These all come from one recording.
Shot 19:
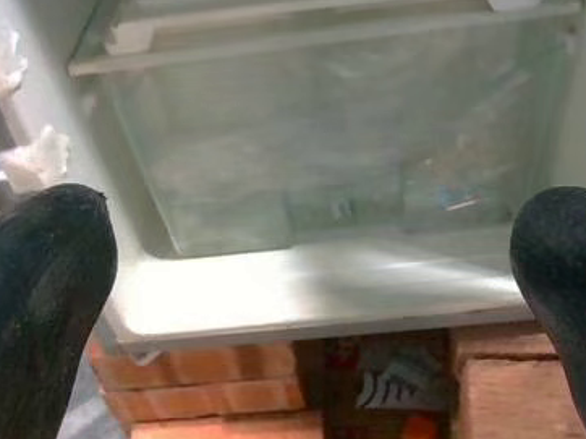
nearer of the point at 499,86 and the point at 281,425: the point at 499,86
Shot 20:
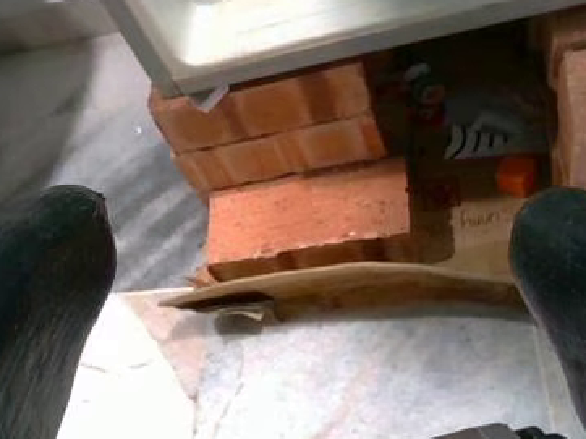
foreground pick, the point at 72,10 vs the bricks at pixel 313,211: the bricks at pixel 313,211
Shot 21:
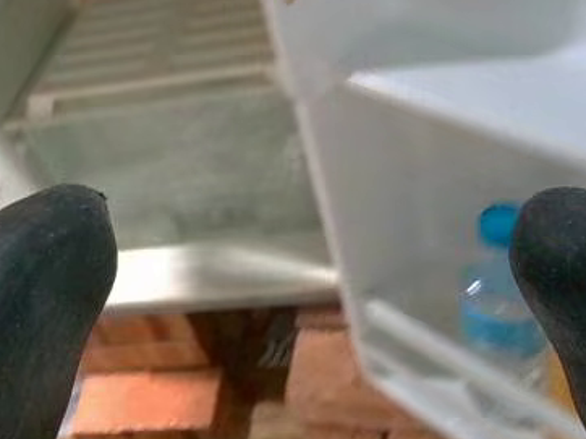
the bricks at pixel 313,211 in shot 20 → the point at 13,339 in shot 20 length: 585 mm
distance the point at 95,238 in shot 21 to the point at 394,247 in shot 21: 434 mm
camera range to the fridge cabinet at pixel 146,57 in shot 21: 716 mm
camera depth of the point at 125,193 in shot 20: 843 mm
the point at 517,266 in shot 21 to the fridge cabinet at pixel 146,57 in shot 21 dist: 669 mm
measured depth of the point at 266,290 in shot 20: 646 mm
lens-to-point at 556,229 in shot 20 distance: 89 mm
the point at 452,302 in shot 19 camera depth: 574 mm
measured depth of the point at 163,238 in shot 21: 856 mm
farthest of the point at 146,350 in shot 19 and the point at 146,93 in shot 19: the point at 146,350 in shot 19
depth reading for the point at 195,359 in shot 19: 655 mm
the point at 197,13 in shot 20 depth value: 566 mm
